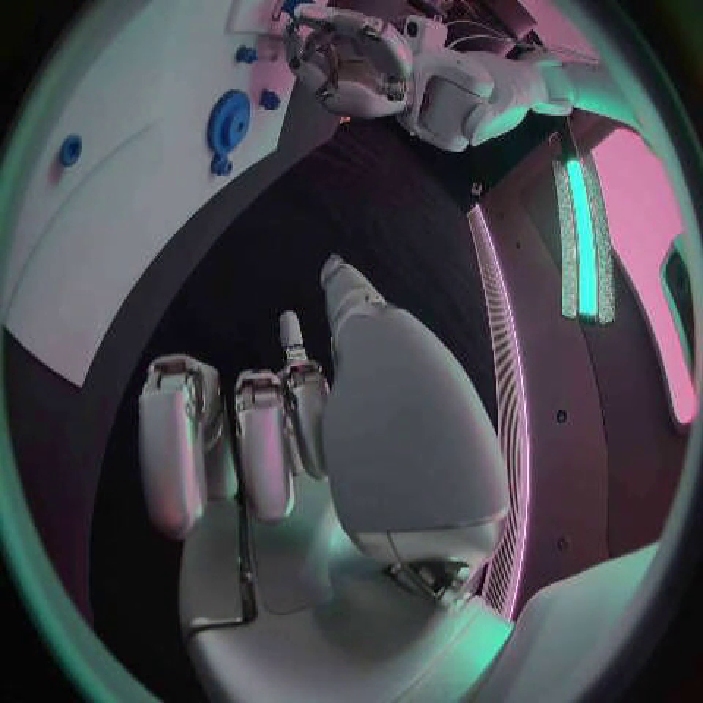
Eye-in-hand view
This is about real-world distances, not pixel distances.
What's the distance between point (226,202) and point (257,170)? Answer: approx. 0.081 m
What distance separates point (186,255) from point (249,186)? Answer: approx. 0.155 m
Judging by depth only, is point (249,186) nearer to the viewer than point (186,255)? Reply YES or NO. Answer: NO
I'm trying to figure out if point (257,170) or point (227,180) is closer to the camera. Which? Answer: point (227,180)
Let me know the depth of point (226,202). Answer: approx. 0.241 m
